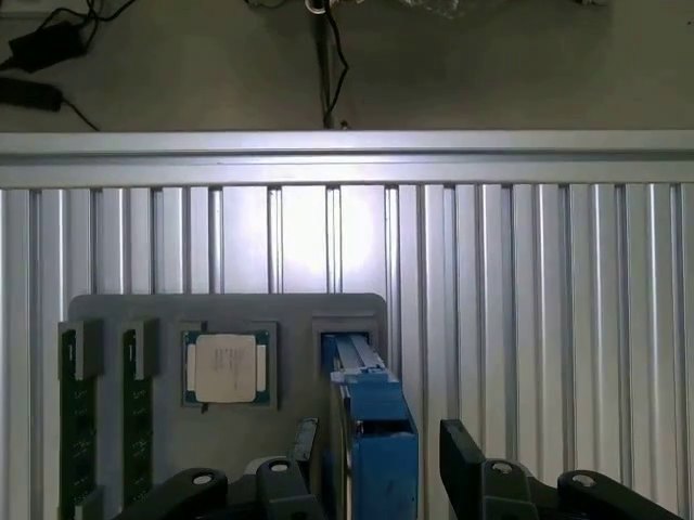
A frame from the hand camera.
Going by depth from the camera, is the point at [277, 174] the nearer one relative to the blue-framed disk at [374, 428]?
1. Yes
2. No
2
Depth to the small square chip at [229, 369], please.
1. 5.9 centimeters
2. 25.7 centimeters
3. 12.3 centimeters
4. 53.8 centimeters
2
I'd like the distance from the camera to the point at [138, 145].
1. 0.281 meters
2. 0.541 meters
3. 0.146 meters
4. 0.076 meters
1
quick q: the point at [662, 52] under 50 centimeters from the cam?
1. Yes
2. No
2
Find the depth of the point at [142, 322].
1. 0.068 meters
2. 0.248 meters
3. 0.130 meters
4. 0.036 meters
2
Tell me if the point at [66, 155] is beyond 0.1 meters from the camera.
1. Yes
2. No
1
